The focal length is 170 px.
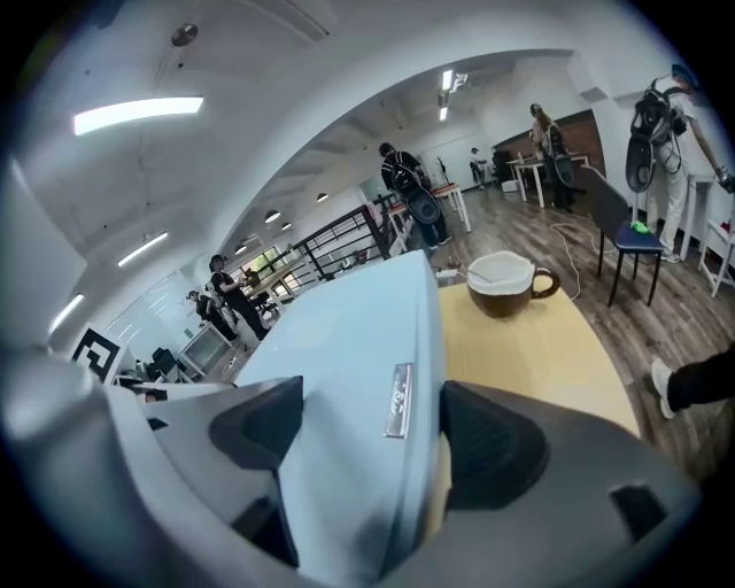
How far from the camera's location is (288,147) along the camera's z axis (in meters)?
1.96

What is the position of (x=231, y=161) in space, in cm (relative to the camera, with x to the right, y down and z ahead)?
(-259.1, -251.4, 222.8)

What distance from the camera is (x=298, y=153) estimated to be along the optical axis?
2.02m

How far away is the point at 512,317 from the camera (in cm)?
23.9

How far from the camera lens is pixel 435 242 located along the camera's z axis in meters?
2.47

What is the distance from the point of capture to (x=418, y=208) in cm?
214.9

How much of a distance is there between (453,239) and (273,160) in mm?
3155

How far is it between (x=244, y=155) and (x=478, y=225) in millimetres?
4301

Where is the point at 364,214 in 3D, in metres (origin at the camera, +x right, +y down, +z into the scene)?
(-0.075, -1.160, 2.331)

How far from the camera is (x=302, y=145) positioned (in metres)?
1.91

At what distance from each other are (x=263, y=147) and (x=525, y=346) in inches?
142.43

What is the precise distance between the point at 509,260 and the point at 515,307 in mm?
88

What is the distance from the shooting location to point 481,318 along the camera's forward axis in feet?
0.89

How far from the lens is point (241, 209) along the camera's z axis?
9.344ft

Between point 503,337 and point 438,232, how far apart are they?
2.46m

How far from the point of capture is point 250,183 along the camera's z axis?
2450 mm

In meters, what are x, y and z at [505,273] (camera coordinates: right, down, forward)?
(0.241, -0.038, 0.260)
